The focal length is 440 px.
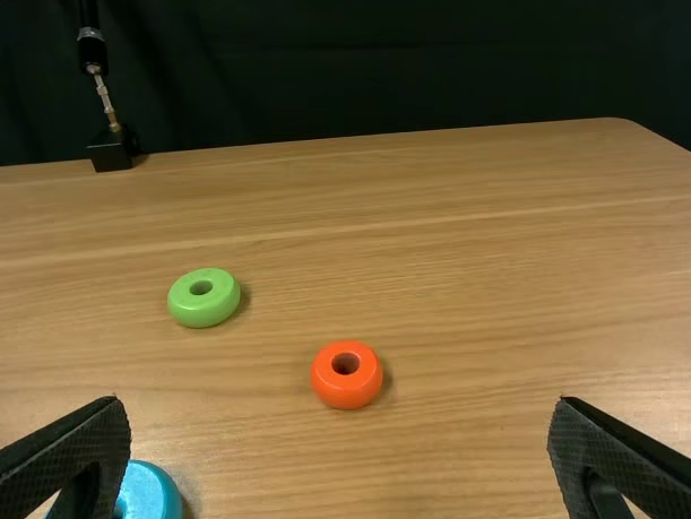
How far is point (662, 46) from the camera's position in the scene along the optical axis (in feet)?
2.127

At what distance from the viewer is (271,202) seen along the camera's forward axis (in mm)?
464

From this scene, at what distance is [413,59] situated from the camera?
0.647 m

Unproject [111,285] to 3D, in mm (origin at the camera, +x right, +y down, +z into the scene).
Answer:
(-196, 22, 363)

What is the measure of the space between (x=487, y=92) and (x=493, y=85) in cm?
1.2

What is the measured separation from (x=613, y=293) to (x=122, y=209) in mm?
468

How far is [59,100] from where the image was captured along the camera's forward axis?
0.641m

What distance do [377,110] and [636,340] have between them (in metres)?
0.508

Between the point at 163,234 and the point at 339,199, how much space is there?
180 millimetres

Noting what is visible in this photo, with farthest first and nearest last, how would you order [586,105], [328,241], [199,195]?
[586,105] > [199,195] > [328,241]

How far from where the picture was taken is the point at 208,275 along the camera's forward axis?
335 millimetres

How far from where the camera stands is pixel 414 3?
0.608 m

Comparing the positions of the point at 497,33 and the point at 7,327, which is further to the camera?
the point at 497,33

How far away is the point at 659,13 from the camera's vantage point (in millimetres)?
623

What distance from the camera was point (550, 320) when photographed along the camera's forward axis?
1.026 feet

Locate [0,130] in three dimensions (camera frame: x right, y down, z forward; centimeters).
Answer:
(-53.5, -20.0, 66.3)

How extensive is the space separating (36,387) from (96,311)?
0.072m

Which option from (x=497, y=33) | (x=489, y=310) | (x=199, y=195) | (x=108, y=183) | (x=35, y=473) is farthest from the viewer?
(x=497, y=33)

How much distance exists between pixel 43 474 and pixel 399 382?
22.6 cm

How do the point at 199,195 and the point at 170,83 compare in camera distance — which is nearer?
the point at 199,195

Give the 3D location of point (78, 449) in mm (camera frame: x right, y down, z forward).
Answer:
(-48, 34, 77)

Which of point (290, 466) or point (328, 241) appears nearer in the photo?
point (290, 466)

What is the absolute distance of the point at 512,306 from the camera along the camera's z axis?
12.83 inches
